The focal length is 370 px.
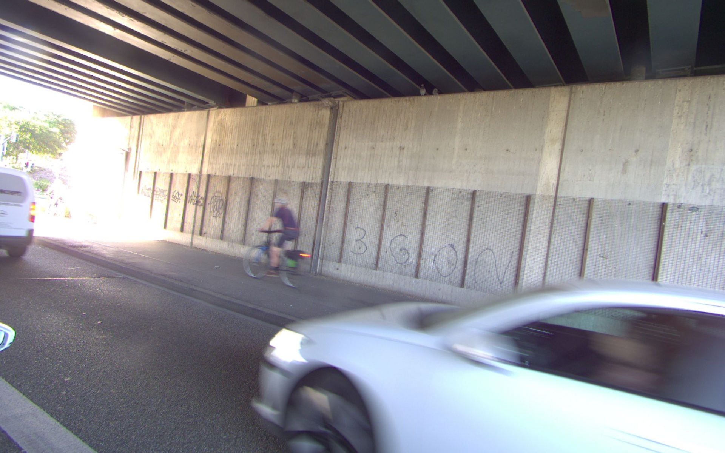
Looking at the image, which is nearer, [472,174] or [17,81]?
[472,174]

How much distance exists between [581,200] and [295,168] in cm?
705

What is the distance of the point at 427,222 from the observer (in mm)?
8378

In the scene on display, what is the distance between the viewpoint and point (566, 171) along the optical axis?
7.03 meters

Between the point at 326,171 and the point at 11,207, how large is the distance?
21.2ft

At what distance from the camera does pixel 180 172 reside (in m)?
13.4

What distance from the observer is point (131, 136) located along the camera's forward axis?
1522cm

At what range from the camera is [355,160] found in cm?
948

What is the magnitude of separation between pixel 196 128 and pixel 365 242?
7975 millimetres

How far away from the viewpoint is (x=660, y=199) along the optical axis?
20.6ft

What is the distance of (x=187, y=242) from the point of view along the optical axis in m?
12.9

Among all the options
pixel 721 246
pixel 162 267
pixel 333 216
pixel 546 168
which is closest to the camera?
pixel 721 246

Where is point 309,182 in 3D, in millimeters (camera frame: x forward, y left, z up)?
(10192, 1486, 1431)

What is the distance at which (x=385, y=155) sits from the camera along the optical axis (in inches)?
355

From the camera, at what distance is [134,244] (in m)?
12.0

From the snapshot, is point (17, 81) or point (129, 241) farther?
point (17, 81)

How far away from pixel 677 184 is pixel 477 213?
3290mm

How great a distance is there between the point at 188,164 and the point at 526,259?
11406 mm

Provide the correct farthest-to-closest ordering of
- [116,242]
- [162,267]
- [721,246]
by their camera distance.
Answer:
1. [116,242]
2. [162,267]
3. [721,246]

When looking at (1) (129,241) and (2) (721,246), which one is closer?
(2) (721,246)

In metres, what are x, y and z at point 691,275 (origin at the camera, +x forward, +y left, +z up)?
(6.04, -5.30, -0.60)

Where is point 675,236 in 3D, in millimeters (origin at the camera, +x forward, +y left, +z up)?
(6141, -5130, 10)

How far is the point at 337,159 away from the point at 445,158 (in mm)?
2909
